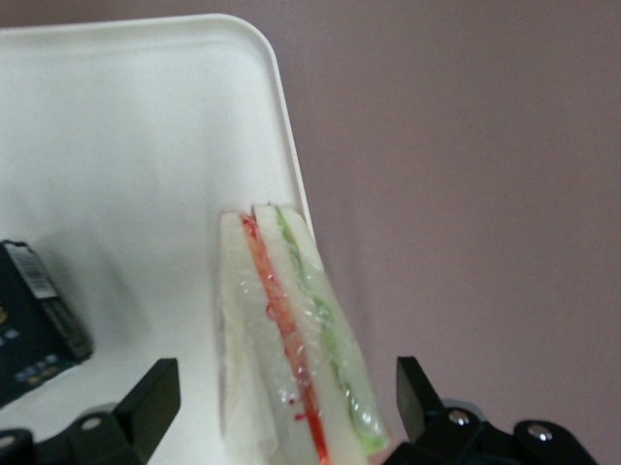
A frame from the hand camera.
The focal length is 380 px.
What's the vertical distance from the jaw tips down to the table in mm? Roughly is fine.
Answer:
I'd estimate 79 mm.
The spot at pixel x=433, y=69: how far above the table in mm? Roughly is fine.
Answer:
It's 0 mm up.
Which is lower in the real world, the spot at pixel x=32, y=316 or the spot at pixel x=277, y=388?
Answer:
It's the spot at pixel x=32, y=316.
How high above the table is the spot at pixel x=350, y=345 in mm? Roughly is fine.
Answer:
It's 64 mm up.
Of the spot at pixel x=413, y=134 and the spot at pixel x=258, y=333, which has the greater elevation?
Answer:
It's the spot at pixel x=258, y=333.
